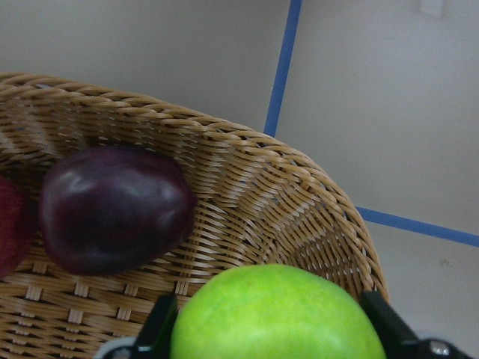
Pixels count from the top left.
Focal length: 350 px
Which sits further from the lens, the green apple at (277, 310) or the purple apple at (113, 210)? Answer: the purple apple
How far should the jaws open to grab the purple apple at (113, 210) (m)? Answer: around 0.092 m
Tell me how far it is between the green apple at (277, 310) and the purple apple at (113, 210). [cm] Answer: around 10.9 cm
